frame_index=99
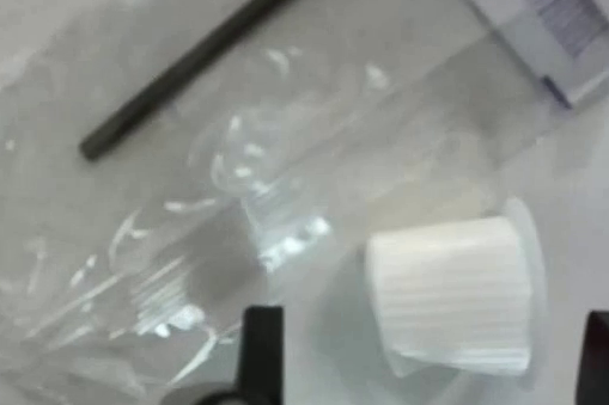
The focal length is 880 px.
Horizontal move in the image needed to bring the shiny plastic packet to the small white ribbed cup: right.
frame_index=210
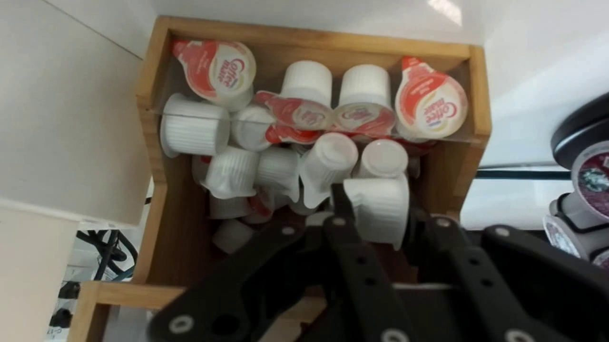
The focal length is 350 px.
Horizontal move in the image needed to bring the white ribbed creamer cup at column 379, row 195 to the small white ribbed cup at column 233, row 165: left.
